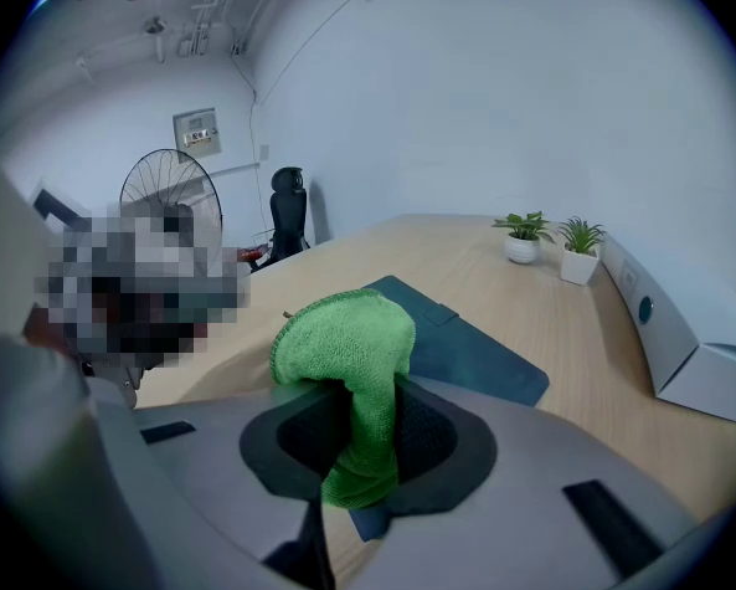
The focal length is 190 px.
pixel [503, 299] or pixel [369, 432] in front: Pixel [369, 432]
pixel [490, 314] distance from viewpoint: 0.186 m
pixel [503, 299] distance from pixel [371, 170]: 1.039 m
